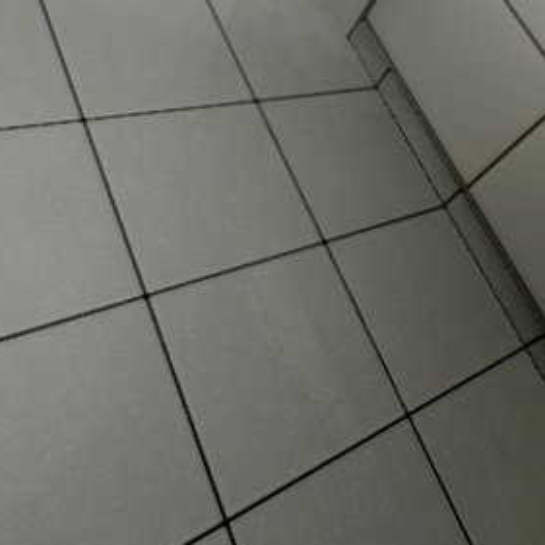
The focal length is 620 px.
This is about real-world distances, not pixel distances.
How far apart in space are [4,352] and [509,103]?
1366mm

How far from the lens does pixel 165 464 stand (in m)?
1.42

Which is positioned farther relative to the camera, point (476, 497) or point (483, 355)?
point (483, 355)

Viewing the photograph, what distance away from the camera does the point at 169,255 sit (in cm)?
160

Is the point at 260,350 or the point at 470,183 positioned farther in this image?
the point at 470,183

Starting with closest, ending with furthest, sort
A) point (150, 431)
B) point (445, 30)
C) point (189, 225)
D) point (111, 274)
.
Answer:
point (150, 431), point (111, 274), point (189, 225), point (445, 30)

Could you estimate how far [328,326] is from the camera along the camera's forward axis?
1.67m

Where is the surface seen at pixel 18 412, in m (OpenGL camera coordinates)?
(-0.46, -0.24, -1.38)

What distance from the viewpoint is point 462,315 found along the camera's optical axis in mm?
1832

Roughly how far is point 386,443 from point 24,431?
0.78 m

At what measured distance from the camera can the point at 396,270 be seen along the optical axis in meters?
1.82

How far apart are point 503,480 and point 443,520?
0.22 metres

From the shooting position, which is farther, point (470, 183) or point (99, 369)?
point (470, 183)

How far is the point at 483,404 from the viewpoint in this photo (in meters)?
1.73

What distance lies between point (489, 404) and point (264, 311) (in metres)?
0.68

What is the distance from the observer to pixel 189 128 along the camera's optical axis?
1.77 metres

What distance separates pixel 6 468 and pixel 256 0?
1539 millimetres

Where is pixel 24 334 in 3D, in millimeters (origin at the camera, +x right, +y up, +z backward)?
(-482, -104, -1433)

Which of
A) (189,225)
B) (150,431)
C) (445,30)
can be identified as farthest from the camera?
(445,30)

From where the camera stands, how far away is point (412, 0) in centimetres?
187

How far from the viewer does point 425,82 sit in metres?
1.92

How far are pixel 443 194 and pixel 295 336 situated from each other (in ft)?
2.38

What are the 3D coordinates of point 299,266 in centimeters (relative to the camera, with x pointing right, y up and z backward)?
(8, 3, -171)
